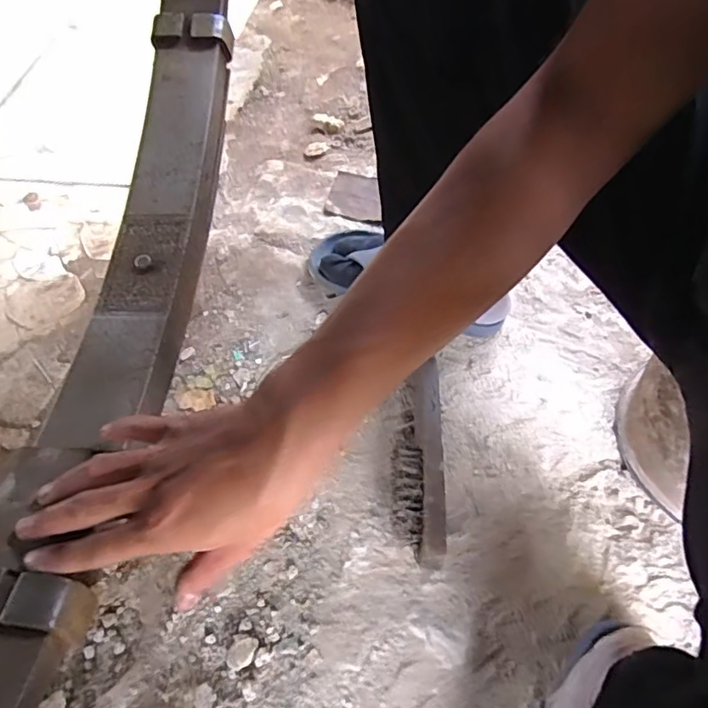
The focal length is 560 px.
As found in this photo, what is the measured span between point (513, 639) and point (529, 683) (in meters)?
0.035

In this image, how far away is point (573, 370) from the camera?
2.182ft

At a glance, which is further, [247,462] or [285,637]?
[285,637]

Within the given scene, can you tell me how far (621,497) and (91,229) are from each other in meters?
0.786

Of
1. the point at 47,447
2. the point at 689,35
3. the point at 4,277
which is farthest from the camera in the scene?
the point at 4,277

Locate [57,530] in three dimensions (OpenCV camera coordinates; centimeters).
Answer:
(-16.7, 9.9, 31.8)

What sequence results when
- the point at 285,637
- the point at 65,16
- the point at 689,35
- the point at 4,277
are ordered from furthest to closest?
the point at 65,16 > the point at 4,277 > the point at 285,637 > the point at 689,35

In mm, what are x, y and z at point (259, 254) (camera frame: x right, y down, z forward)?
(-129, -136, 750)

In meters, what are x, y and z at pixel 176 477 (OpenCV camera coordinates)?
(-0.094, 0.065, 0.298)

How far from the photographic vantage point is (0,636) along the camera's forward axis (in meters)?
0.297

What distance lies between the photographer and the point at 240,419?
30.1cm

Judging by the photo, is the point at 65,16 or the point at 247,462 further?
the point at 65,16

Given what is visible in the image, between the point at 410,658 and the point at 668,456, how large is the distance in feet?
0.993

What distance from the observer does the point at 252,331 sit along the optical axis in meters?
0.697

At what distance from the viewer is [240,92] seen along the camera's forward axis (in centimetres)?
96.3

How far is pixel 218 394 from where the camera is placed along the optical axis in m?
0.656

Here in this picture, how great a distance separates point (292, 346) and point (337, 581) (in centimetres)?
27.2

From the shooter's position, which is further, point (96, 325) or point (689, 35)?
point (96, 325)

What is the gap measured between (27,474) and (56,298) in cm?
48.0

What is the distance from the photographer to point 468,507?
592 mm

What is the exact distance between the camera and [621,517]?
57.7 cm

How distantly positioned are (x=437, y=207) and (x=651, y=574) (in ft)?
1.480

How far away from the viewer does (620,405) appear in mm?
631
